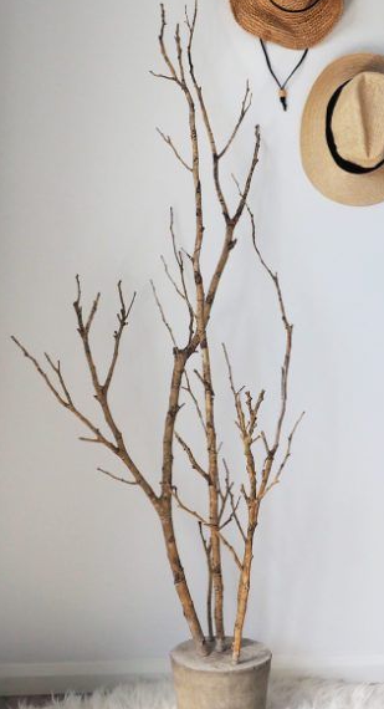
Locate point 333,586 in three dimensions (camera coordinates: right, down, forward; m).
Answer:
(0.37, 0.60, 2.78)

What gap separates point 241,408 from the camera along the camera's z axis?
8.82 feet

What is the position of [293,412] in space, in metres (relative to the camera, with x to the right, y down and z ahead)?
(0.26, 0.15, 2.75)

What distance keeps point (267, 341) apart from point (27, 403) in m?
0.63

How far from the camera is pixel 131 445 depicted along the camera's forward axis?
2.71 meters

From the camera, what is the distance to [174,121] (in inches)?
105

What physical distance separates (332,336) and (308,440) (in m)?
0.28

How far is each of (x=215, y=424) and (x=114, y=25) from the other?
1.04 meters

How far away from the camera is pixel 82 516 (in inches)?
106

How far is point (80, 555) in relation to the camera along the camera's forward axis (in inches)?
107

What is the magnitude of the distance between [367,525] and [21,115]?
1.37 m

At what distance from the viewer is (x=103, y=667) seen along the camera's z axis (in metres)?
2.70

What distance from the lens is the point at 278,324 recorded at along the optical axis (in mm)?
2730

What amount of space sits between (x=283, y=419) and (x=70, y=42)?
1.10m

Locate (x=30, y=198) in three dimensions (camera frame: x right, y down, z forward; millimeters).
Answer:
(-402, -389, 2653)

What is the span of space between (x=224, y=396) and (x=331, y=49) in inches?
36.9

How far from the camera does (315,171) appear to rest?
270cm

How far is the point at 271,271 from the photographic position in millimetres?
2710
